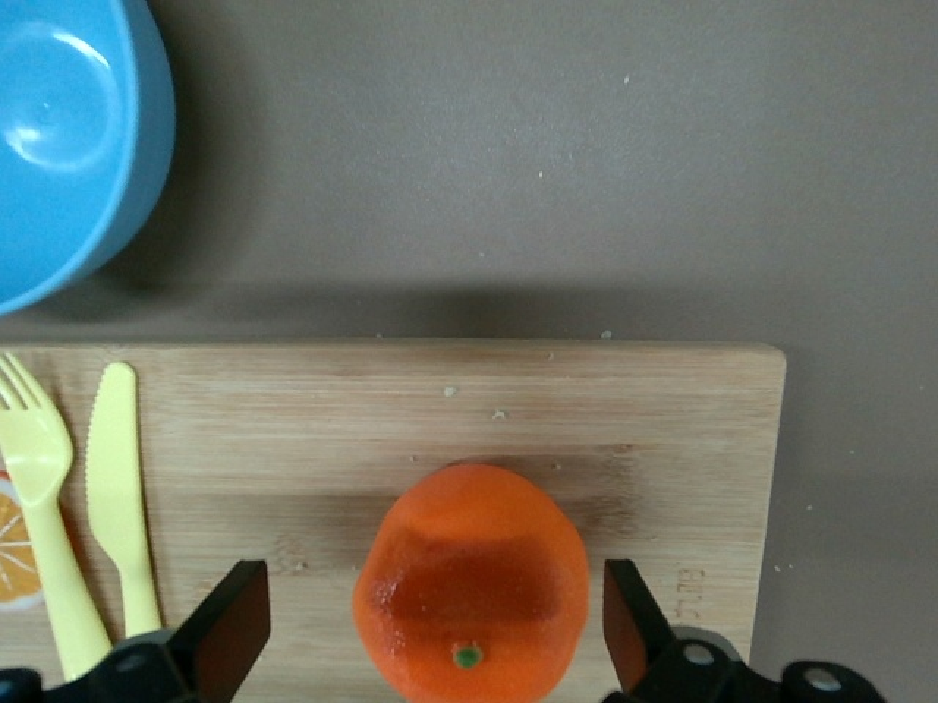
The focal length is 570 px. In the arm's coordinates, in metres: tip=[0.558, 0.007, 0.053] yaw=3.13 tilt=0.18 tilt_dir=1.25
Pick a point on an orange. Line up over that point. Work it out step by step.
Orange: at (471, 599)
Spot straight below the gripper: (438, 572)
Error right in the picture ≈ 0.010 m
Error up in the picture ≈ -0.003 m
Picture right, in the arm's axes = (cos(yaw), sin(yaw)) = (cos(3.13), sin(3.13)) = (-1.000, 0.012)
Picture up, in the arm's axes = (-sin(yaw), cos(yaw)) = (-0.012, -1.000)
Move = error right · picture right + error up · picture up = 0.010 · (-1.000, 0.012) + (-0.003) · (-0.012, -1.000) = (-0.010, 0.003) m
Target = tip + move = (0.558, 0.007) + (-0.010, 0.003) = (0.548, 0.010) m
Length of the move = √((-0.010)² + 0.003²) = 0.010 m
Lined up to begin with (within 0.02 m)? 0.010 < 0.02, so yes
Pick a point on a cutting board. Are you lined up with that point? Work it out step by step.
Cutting board: at (282, 447)
Spot straight below the gripper: (438, 572)
Error right in the picture ≈ -0.061 m
Error up in the picture ≈ 0.018 m
Picture right, in the arm's axes = (cos(yaw), sin(yaw)) = (cos(3.13), sin(3.13)) = (-1.000, 0.012)
Picture up, in the arm's axes = (-sin(yaw), cos(yaw)) = (-0.012, -1.000)
Move = error right · picture right + error up · picture up = -0.061 · (-1.000, 0.012) + 0.018 · (-0.012, -1.000) = (0.061, -0.019) m
Target = tip + move = (0.558, 0.007) + (0.061, -0.019) = (0.619, -0.012) m
Length of the move = √(0.061² + (-0.019)²) = 0.064 m
Lined up (within 0.02 m)? 0.064 ≥ 0.02, so no
